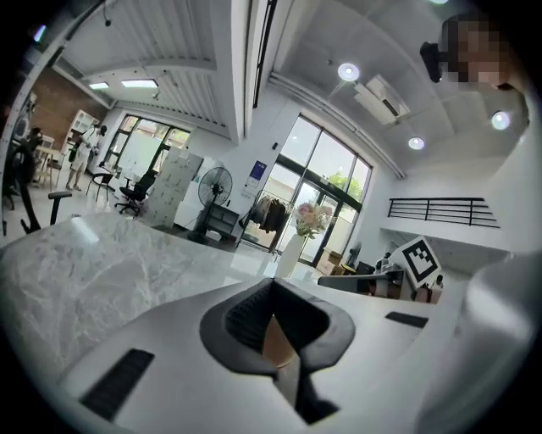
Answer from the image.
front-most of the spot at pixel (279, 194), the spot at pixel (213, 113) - the spot at pixel (213, 113)
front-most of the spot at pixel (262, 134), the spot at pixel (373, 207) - the spot at pixel (262, 134)
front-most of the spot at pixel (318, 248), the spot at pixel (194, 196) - the spot at pixel (194, 196)
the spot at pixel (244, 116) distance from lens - 2.3 metres
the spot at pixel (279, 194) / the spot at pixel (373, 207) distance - 3.7 metres
